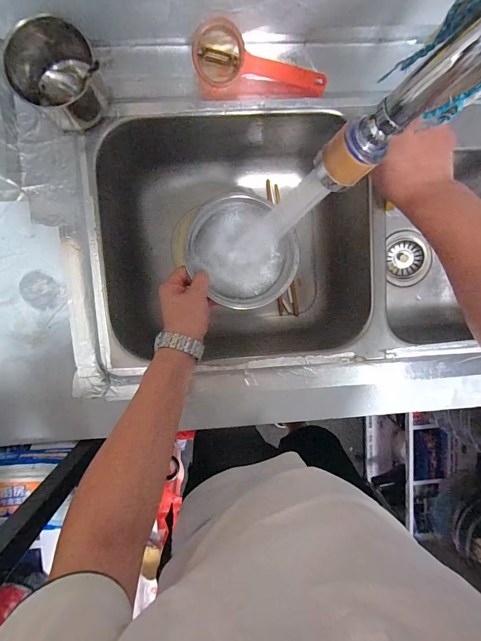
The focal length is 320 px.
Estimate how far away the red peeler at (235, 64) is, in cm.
43.3
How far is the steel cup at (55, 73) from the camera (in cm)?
41.0
